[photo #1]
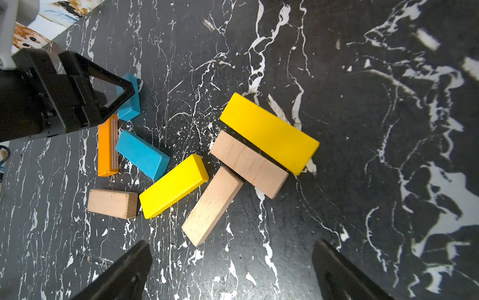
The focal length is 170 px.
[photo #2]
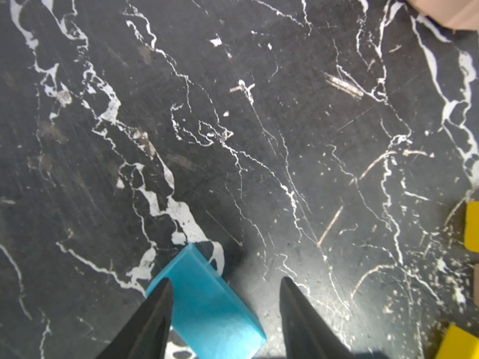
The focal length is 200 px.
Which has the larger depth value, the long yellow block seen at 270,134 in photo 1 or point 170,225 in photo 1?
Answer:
point 170,225 in photo 1
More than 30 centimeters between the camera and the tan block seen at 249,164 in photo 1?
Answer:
no
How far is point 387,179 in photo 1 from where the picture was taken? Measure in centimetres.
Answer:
approx. 12.2 centimeters
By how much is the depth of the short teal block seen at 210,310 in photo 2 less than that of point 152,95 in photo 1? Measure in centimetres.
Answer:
14.7 centimeters
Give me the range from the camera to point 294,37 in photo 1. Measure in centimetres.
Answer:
approx. 16.7 centimeters
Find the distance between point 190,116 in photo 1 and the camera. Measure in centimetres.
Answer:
approx. 21.0 centimeters
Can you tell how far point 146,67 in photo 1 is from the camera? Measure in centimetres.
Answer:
approx. 25.9 centimeters
